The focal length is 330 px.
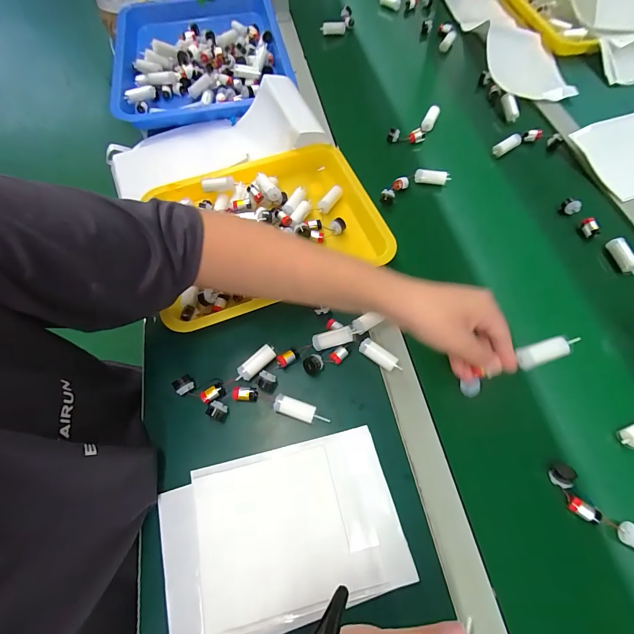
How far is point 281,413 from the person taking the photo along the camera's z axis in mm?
394

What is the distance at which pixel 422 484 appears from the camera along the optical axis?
368mm

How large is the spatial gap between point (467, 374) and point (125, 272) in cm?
35.6

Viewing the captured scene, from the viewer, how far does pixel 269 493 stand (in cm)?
36.9

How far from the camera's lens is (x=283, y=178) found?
56.5cm

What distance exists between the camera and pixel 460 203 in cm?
57.9

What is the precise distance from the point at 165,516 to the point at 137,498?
48 mm

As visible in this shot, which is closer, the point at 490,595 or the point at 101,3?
the point at 490,595

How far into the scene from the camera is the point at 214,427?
39.6cm

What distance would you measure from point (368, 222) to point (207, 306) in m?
0.264

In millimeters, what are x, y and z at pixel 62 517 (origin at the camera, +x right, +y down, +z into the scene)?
(-190, 150, 249)

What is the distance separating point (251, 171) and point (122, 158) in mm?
289

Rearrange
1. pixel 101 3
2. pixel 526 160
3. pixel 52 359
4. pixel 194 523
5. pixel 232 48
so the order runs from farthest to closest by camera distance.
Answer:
pixel 101 3 → pixel 232 48 → pixel 526 160 → pixel 194 523 → pixel 52 359

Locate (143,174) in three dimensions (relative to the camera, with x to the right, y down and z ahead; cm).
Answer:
(-34.8, -28.8, 67.2)

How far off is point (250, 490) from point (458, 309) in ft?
0.964

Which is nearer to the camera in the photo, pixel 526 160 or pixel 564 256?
pixel 564 256

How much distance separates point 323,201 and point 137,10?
2.628ft

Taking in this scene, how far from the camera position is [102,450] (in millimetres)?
286

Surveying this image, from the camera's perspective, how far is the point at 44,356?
26.3cm

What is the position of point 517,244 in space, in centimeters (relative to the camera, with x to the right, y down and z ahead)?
(33.6, -12.1, 55.9)

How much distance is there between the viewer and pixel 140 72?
0.695 m

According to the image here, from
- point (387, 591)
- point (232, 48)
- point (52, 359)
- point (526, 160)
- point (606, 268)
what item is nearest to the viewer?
point (52, 359)
